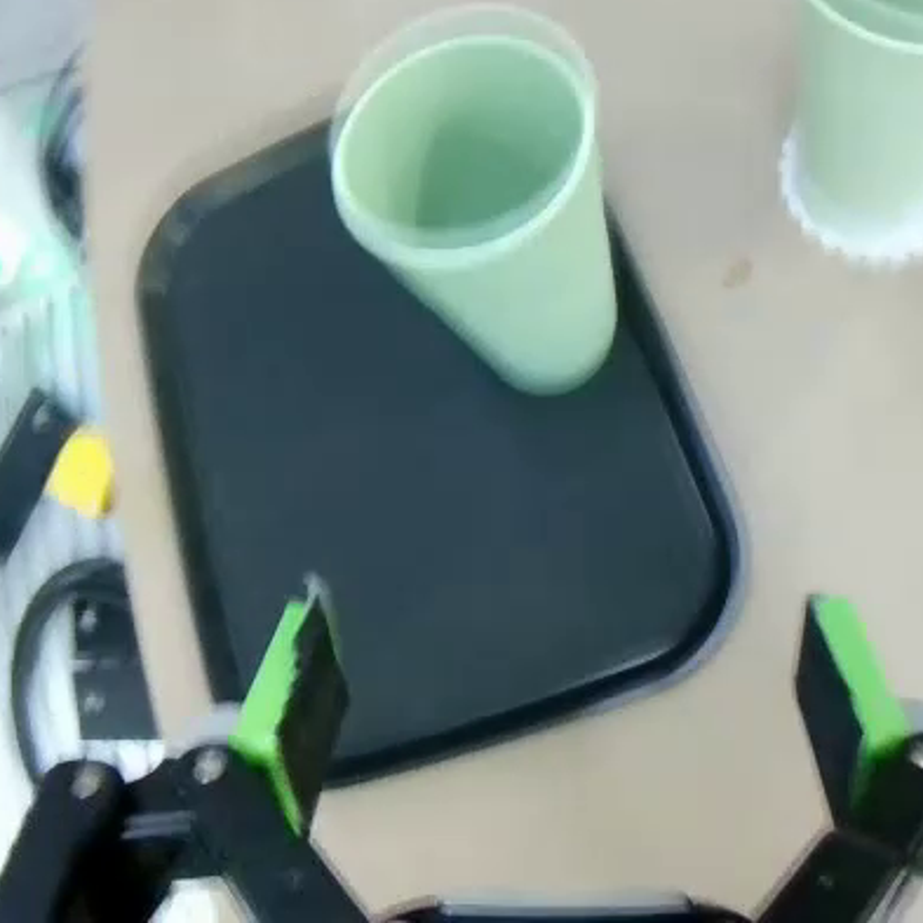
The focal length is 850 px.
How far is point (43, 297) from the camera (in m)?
0.667
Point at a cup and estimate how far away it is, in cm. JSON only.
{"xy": [466, 158], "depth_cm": 32.9}
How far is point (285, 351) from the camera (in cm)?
43.4
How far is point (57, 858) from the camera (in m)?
0.071
